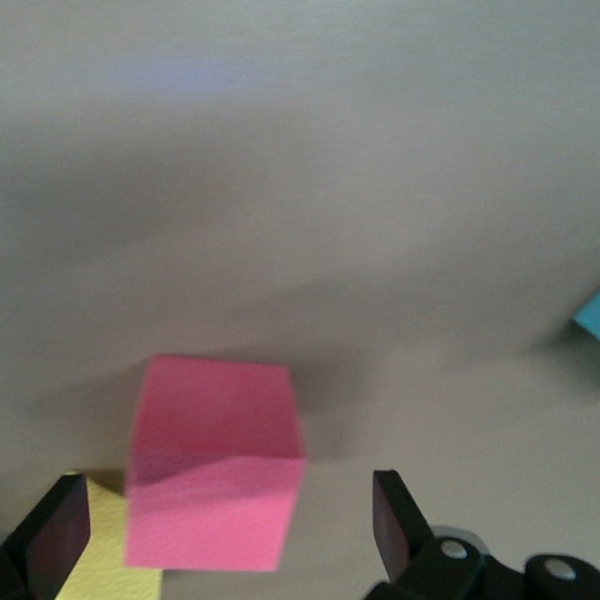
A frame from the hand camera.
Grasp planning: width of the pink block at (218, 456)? 2.3 inches
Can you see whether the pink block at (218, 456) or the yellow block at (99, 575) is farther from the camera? the yellow block
